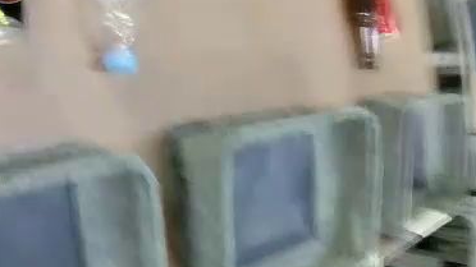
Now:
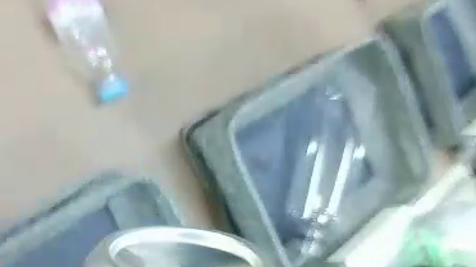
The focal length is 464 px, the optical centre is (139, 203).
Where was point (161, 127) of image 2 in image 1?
[149, 119]
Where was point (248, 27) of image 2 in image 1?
[257, 57]
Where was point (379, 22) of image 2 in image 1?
[361, 97]
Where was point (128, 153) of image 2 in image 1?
[109, 133]
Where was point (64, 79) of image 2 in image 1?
[75, 34]
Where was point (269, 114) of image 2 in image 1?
[248, 145]
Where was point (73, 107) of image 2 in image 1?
[73, 66]
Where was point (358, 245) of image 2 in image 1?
out of view
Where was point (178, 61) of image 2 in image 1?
[186, 62]
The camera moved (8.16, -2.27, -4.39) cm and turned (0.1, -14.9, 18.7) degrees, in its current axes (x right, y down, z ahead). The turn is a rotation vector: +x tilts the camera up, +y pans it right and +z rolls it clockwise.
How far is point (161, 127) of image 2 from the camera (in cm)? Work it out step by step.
Same point in image 1: (149, 119)
Lens distortion: small
Without the rotation = (149, 119) rotated by (-0.1, 14.9, -18.7) degrees = (242, 98)
Shift in x = 242 - 161 = 81 px
Pixels from centre = 242 - 139 = 103 px
Depth = (focal length * move right - pixels from centre * move ahead) / shift = (464 * 8.16 - 103 * (-4.39)) / 81 = (3786.24 - (-452.17)) / 81 = 4238.41 / 81 = 52.3 cm
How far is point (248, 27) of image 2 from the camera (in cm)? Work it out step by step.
Same point in image 1: (257, 57)
Lens distortion: too large to triangulate
Depth by eye: about 56.6 cm
